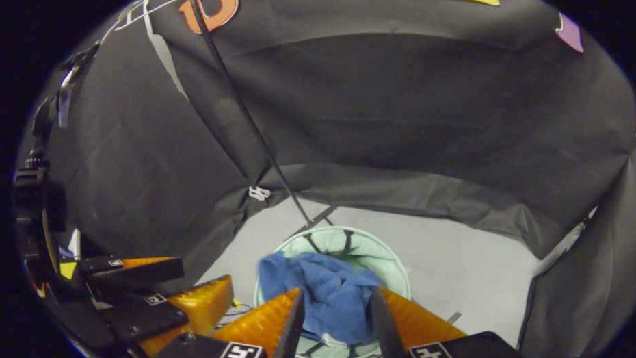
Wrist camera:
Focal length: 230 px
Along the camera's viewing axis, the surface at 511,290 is 53.4 centimeters out.
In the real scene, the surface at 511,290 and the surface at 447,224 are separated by 49.8 centimeters, point to point.
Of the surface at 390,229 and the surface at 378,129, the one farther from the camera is the surface at 390,229.
